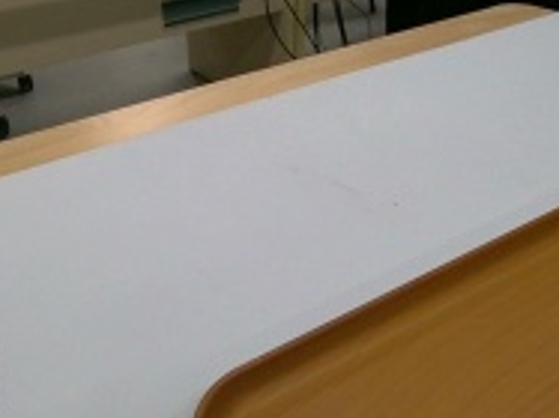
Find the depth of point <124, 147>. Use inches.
15.7
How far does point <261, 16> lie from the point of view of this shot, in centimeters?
174.5
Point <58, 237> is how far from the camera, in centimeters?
31.4
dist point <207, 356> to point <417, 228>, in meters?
0.130
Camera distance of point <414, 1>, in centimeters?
147.7
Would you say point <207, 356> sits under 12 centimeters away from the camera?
no
